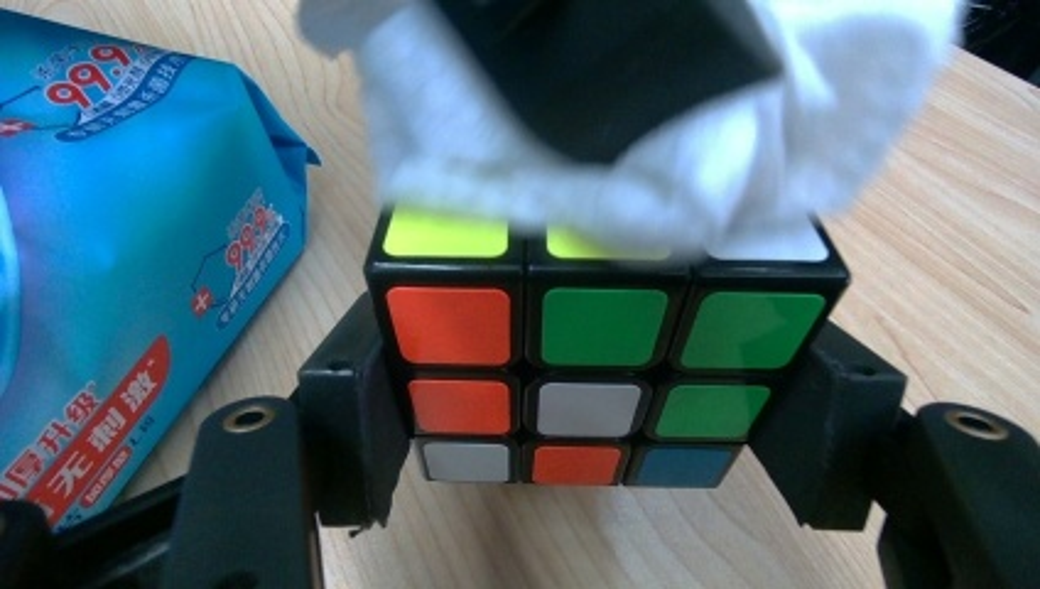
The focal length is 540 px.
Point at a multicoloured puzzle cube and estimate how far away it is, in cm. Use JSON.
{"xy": [589, 361], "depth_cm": 6.5}
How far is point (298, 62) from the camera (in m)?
0.26
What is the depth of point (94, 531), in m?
0.06
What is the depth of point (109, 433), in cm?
11.2
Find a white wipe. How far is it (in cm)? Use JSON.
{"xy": [766, 155], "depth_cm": 5.2}
